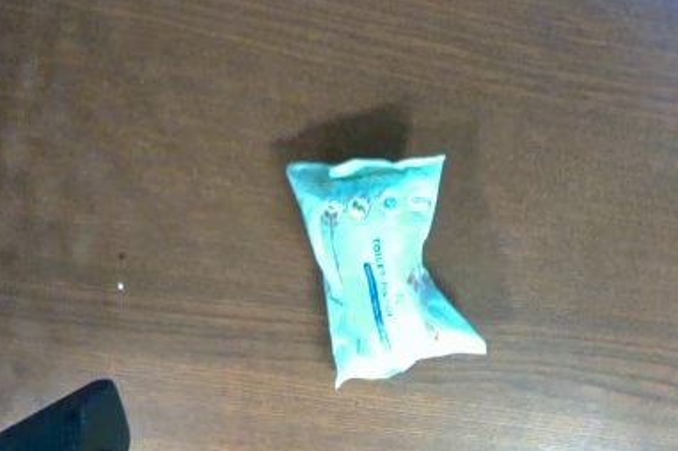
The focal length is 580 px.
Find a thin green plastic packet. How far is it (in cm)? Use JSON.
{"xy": [368, 197], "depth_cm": 29.2}
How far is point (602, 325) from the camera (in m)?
0.344
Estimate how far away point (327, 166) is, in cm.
30.8
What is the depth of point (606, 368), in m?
0.345
